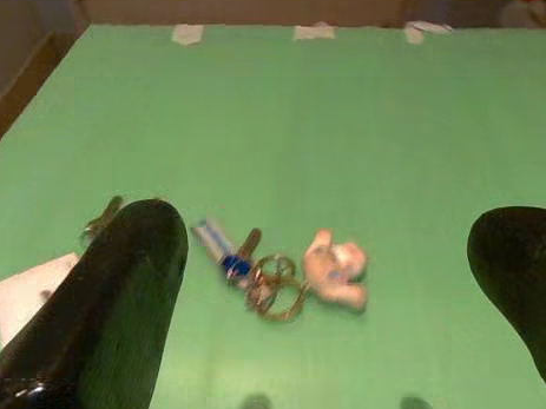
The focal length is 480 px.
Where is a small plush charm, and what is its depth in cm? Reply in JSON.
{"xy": [333, 266], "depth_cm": 27.1}
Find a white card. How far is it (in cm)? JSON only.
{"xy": [19, 296], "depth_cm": 27.9}
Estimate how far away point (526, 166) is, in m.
0.371
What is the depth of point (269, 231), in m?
0.317
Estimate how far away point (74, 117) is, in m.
0.410
